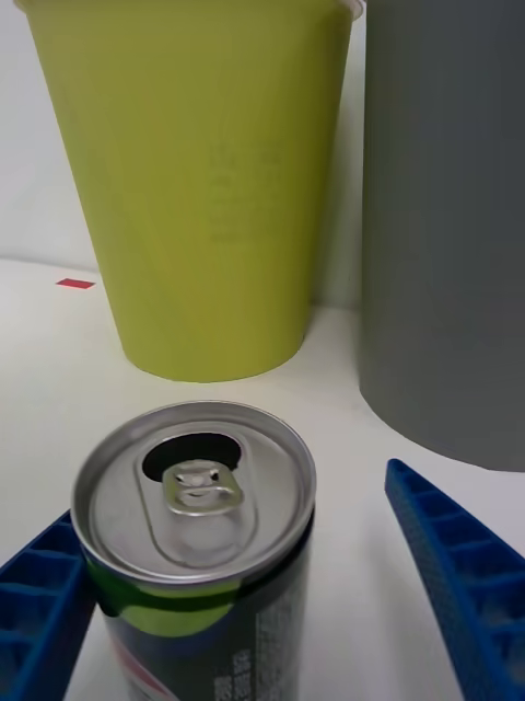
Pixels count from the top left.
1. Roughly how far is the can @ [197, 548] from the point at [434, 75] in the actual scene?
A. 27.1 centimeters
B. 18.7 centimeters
B
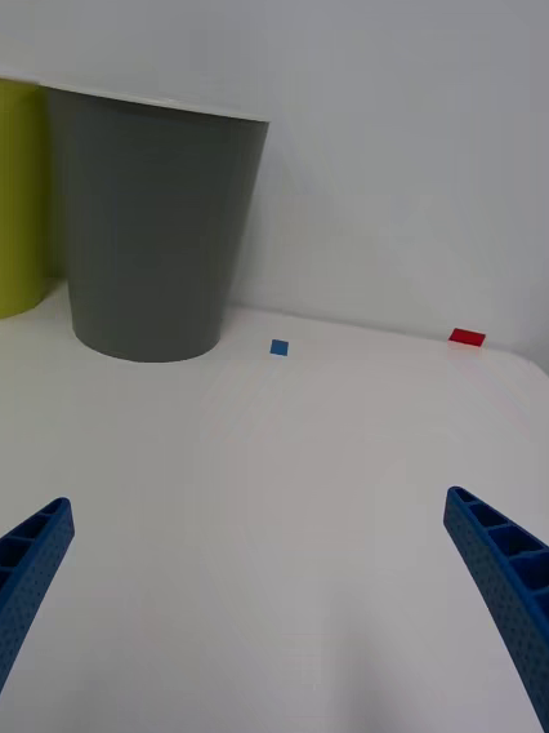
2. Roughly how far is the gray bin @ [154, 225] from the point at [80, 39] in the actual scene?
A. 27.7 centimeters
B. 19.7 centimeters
A
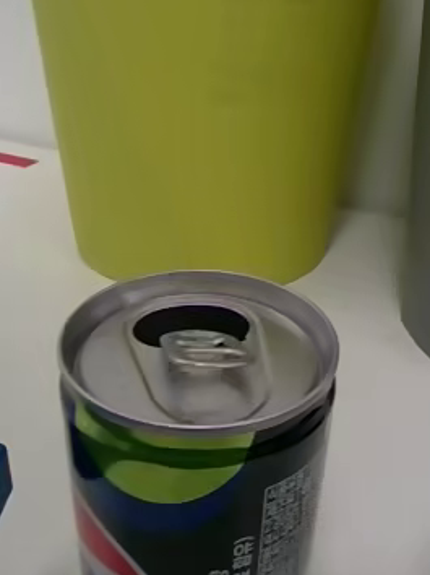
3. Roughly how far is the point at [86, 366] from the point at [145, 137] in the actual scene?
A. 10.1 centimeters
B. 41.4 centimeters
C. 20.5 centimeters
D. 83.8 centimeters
C
